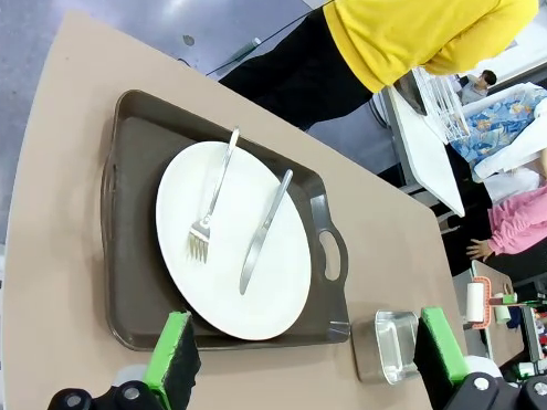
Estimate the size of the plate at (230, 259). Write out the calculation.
Actual size ≈ 25.1 cm
Opposite edges: (209, 141), (256, 340)
Size in pixels = √((256 - 209)² + (340 - 141)²) = 204 px
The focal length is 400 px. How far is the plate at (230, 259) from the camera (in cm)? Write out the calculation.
Distance from the camera = focal length · actual size / size in pixels = 400 · 25.1 / 204 = 49.2 cm
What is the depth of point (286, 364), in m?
0.503
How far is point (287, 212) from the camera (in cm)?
58.7
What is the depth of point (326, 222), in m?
0.672
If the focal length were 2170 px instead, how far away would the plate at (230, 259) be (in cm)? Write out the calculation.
Distance from the camera = focal length · actual size / size in pixels = 2170 · 25.1 / 204 = 267.0 cm
